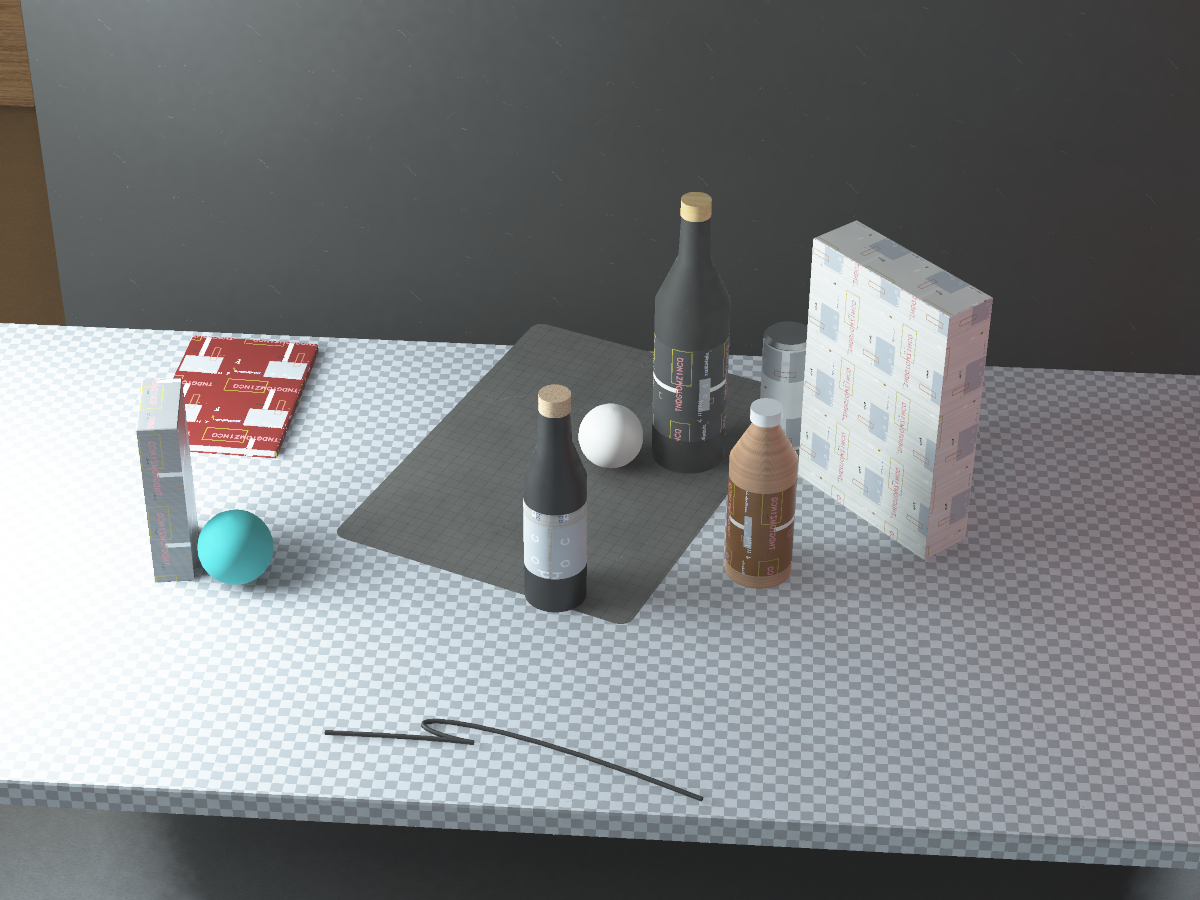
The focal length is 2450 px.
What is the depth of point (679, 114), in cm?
285.8
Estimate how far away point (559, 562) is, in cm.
230.2
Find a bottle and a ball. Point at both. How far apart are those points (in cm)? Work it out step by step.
Bottle: pixel (691, 350), depth ≈ 243.7 cm
Ball: pixel (235, 547), depth ≈ 232.2 cm
Gap in the image plane ≈ 47.7 cm
Depth gap = 243.7 − 232.2 = 11.5 cm
Straight-line distance = √(gap in the image plane² + depth gap²) = √(47.7² + 11.5²) = 49.1 cm
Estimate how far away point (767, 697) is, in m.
2.238
